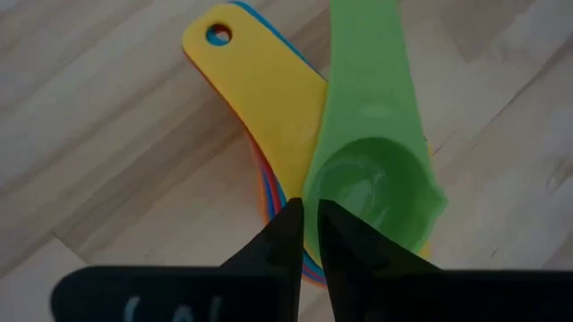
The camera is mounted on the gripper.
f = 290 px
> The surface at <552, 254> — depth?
around 24.7 centimetres
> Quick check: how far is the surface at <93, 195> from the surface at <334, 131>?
around 13.2 centimetres
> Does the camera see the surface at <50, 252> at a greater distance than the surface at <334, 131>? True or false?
true
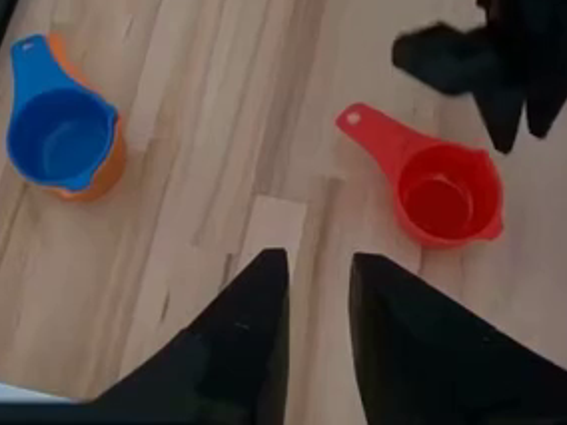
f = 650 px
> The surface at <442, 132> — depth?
around 53.0 centimetres
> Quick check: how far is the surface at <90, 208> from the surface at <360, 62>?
around 25.6 centimetres
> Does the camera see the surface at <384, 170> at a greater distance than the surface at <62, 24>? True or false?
false
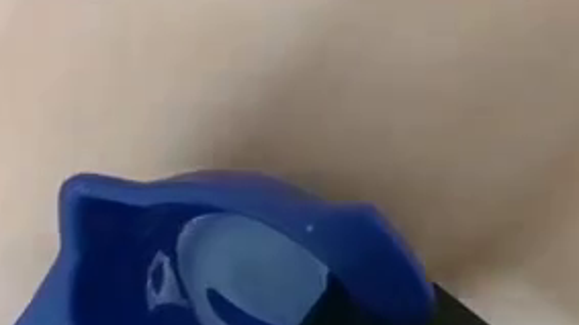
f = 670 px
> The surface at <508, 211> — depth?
around 9.4 centimetres
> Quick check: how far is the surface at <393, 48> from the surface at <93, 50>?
around 4.6 centimetres
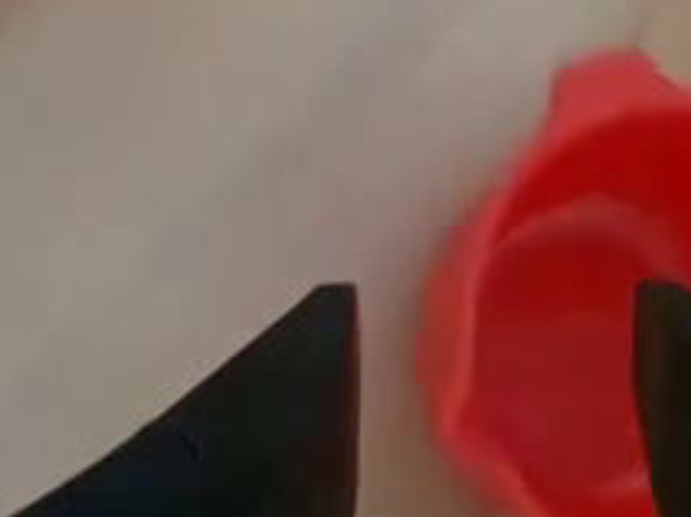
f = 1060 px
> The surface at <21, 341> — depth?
around 17.9 centimetres
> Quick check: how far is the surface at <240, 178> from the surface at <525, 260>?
around 5.4 centimetres
